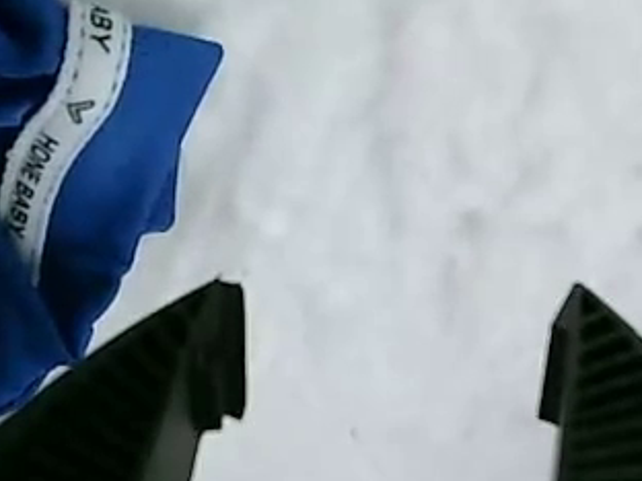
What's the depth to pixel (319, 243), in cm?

19.3 centimetres.

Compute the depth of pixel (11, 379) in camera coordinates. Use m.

0.169 metres.

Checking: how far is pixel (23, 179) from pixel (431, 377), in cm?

10.1 centimetres.

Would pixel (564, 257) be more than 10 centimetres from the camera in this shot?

Yes.

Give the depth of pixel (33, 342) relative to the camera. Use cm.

16.7 centimetres.

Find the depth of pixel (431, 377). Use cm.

21.3 centimetres.

